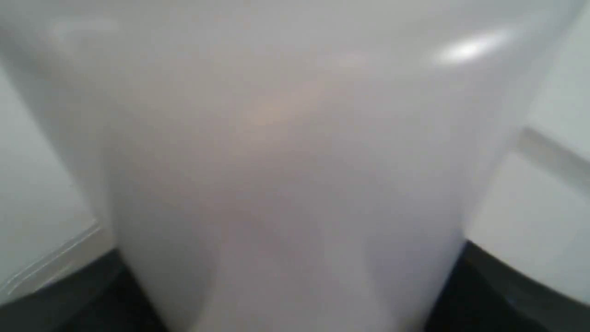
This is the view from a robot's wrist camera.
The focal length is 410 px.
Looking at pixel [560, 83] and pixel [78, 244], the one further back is pixel [560, 83].
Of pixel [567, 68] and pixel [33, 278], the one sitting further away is pixel [567, 68].
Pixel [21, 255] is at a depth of 187 mm.
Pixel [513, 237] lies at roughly 202 mm from the camera.
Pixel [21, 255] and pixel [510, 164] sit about 251 mm from each other.
